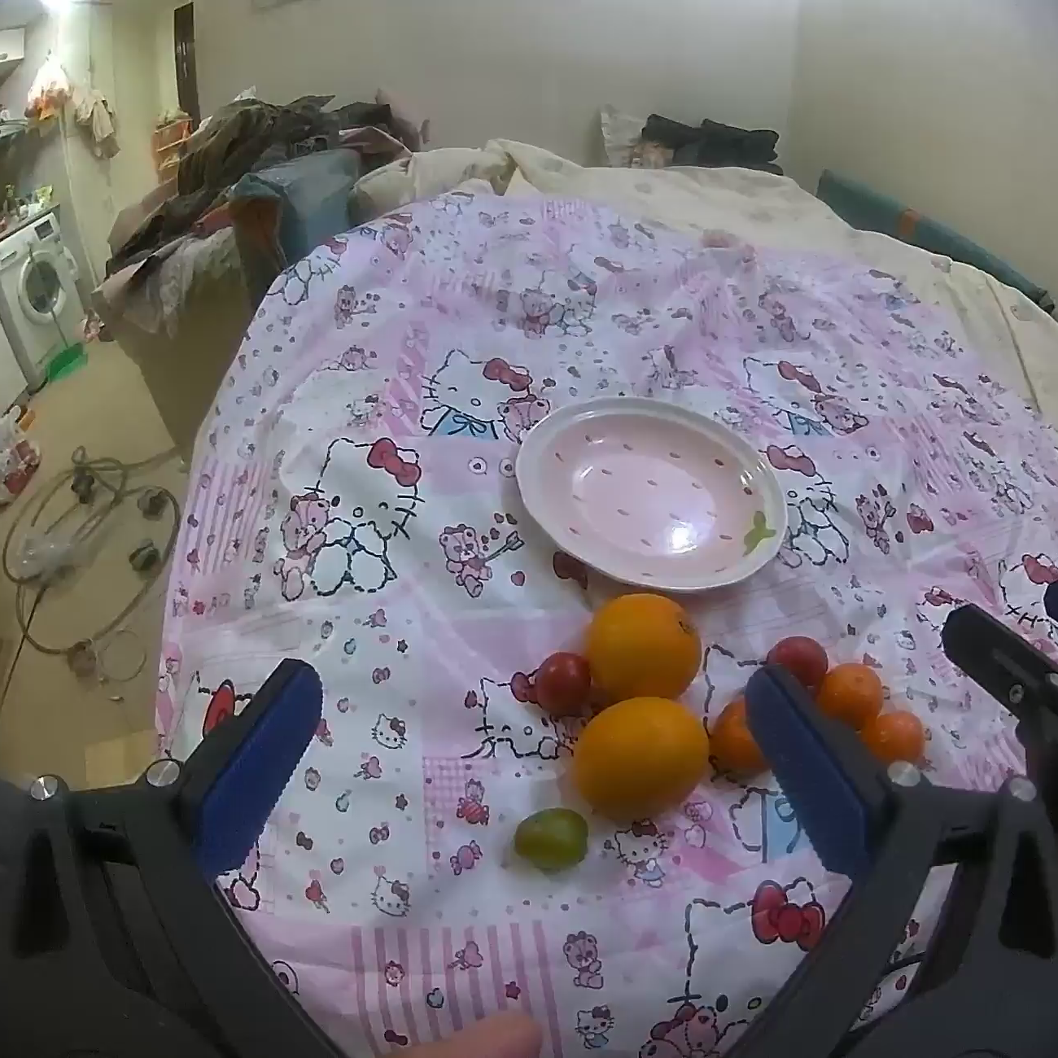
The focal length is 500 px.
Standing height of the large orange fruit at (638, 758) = 33 mm
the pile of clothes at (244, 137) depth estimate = 573 mm
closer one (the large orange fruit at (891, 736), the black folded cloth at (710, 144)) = The large orange fruit
